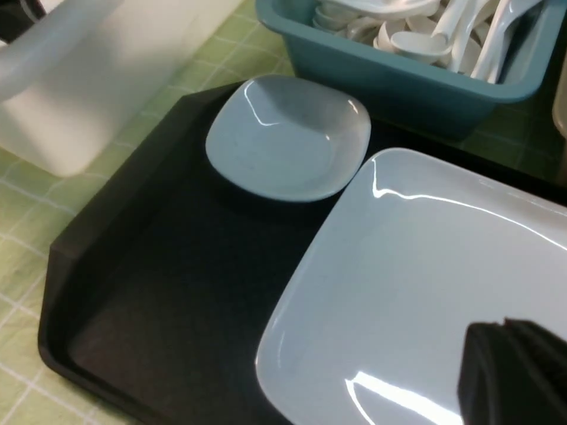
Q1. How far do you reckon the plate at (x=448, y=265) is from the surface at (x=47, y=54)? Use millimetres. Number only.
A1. 309

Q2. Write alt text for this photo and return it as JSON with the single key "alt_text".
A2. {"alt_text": "Two pale, glossy dishes on a black tray, with a teal bin of white spoons behind them on a green checked surface."}

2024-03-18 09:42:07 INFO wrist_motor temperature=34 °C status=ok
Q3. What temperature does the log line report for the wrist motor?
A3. The log line reports a wrist motor temperature of 34 °C.

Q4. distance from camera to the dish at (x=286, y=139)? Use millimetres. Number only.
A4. 473

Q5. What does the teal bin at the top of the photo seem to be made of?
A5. The teal bin seems to be made of plastic.

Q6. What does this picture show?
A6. It shows a small and a large pale dish on a black tray, beside a teal bin of white utensils and a white container on a green checked surface.

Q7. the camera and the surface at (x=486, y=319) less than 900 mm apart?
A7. Yep.

